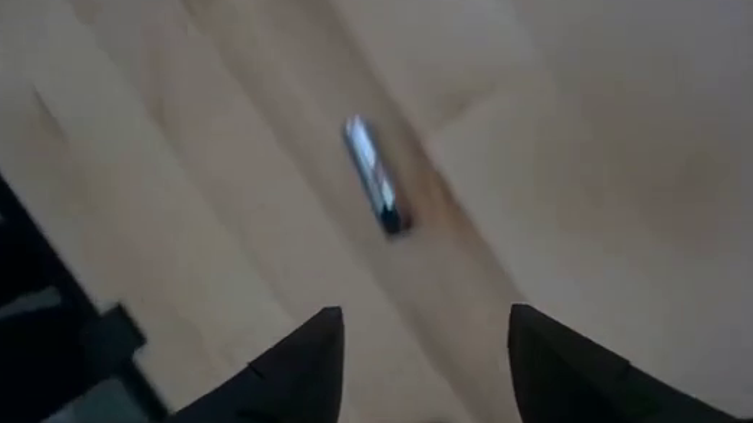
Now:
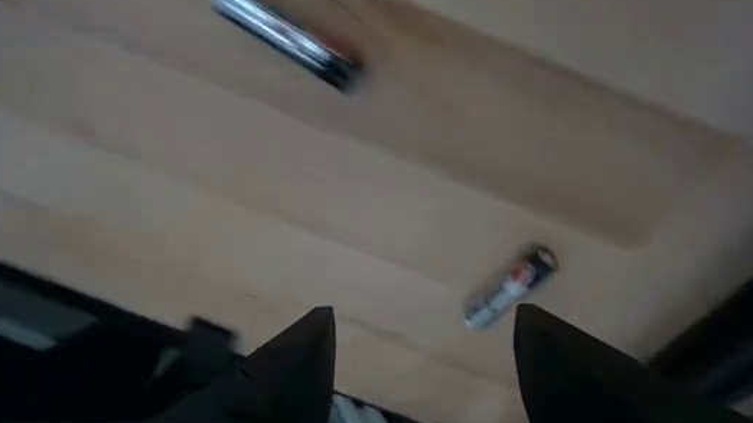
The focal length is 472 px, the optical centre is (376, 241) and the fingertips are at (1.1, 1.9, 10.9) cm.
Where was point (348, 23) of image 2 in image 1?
[421, 198]
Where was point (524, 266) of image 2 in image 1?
out of view
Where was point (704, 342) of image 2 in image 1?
out of view
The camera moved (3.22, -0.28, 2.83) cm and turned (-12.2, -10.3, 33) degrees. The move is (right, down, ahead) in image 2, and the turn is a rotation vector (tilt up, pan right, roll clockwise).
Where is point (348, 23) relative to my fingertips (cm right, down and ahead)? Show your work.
In image 1: (421, 198)
Lens distortion: small
With the camera's turn undone = (421, 198) rotated by (12.2, 10.3, -33) degrees = (445, 51)
Disparity in x = 445 - 348 = 97 px
Pixels from centre = 445 - 376 = 69 px
Depth = (focal length * move right - pixels from centre * move ahead) / disparity = (472 * 3.22 - 69 * 2.83) / 97 = (1519.84 - 195.27) / 97 = 1324.57 / 97 = 13.7 cm
Right of the camera = (x - centre x) * depth / focal length = (348 - 376) * 13.7 / 472 = -0.8 cm
Down from the camera = (y - centre y) * depth / focal length = (23 - 241) * 13.7 / 472 = -6.3 cm
Offset = (right, down, depth) - fingertips = (-0.8, -6.3, 13.7) - (1.1, 1.9, 10.9) = (-1.9, -8.2, 2.8) cm
Between the fingers? no
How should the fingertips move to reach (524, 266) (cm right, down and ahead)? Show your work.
In image 1: out of view, so can't triangulate
Depth by eye ≈ 17.5 cm
Right of the camera = (x - centre x) * depth / focal length = (524 - 376) * 17.5 / 472 = 5.5 cm
Down from the camera = (y - centre y) * depth / focal length = (266 - 241) * 17.5 / 472 = 0.9 cm
Offset = (right, down, depth) - fingertips = (5.5, 0.9, 17.5) - (1.1, 1.9, 10.9) = (4.4, -1.0, 6.6) cm
Between the fingers? no
